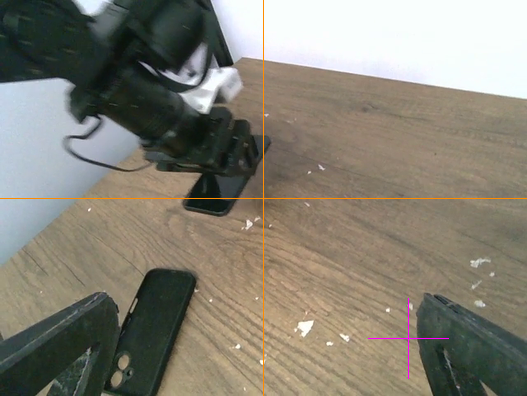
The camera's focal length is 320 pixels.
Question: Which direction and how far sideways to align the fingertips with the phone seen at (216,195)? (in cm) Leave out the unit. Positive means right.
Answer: -6.4

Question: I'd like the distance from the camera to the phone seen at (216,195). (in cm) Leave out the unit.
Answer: 41.6

